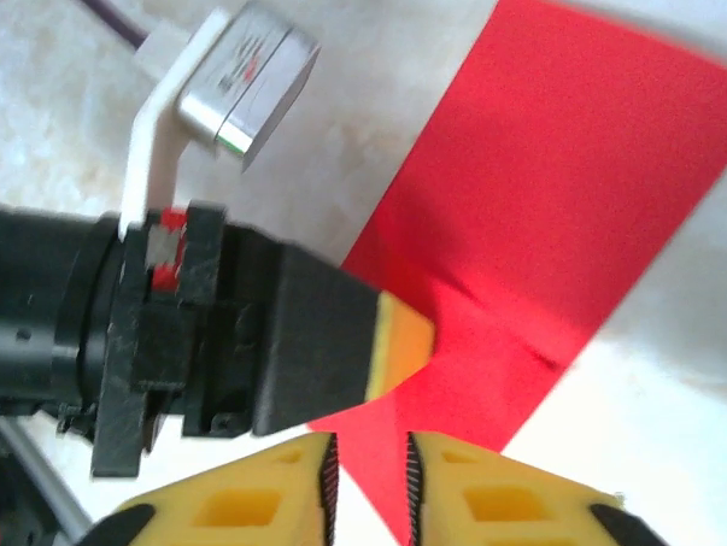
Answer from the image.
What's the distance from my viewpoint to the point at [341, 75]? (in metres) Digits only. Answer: 0.210
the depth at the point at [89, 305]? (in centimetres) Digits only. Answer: 12.5
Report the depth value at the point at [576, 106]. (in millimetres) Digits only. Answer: 157
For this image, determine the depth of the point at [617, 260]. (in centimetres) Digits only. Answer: 14.9
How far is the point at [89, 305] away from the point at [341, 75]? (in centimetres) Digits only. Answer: 14.2
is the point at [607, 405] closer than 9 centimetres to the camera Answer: no
